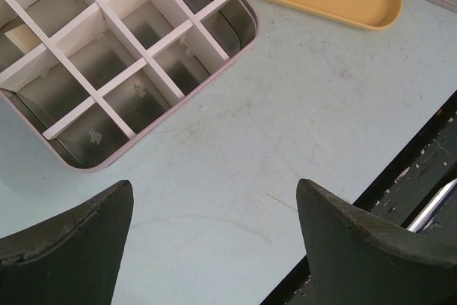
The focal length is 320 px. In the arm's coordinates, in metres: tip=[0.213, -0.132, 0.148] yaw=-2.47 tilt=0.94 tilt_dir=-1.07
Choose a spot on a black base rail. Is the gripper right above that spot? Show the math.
Black base rail: pixel (453, 161)
Where the gripper would land: (180, 172)
Offset right in the image ≈ 0.310 m
Offset up in the image ≈ 0.007 m
Image right, in the arm's axes = (cos(yaw), sin(yaw)) = (cos(-2.47), sin(-2.47)) = (-0.783, -0.622)
Image up, in the arm's axes = (-sin(yaw), cos(yaw)) = (0.622, -0.783)
Move = offset right × image right + offset up × image up = 0.310 × (-0.783, -0.622) + 0.007 × (0.622, -0.783) = (-0.238, -0.198) m
Goal = tip + move = (0.213, -0.132) + (-0.238, -0.198) = (-0.025, -0.330) m
Distance to move = √((-0.238)² + (-0.198)²) = 0.310 m
Lined up (within 0.02 m)? 0.310 ≥ 0.02, so no
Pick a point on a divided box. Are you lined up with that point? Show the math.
Divided box: pixel (87, 49)
Where the gripper would land: (180, 172)
Offset right in the image ≈ -0.079 m
Offset up in the image ≈ 0.105 m
Image right, in the arm's axes = (cos(yaw), sin(yaw)) = (cos(-2.47), sin(-2.47)) = (-0.783, -0.622)
Image up, in the arm's axes = (-sin(yaw), cos(yaw)) = (0.622, -0.783)
Move = offset right × image right + offset up × image up = -0.079 × (-0.783, -0.622) + 0.105 × (0.622, -0.783) = (0.127, -0.033) m
Goal = tip + move = (0.213, -0.132) + (0.127, -0.033) = (0.340, -0.165) m
Distance to move = √(0.127² + (-0.033)²) = 0.131 m
Lined up (within 0.02 m)? 0.131 ≥ 0.02, so no
